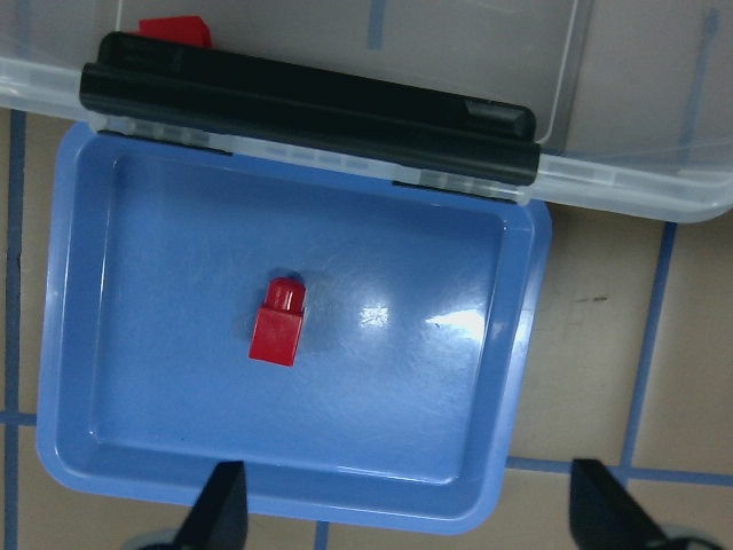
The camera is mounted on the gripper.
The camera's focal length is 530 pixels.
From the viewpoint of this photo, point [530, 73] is 37.7 cm away.
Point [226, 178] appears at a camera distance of 37.6 cm.
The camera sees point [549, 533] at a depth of 43.0 cm.
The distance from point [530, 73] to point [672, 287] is 19.5 cm.
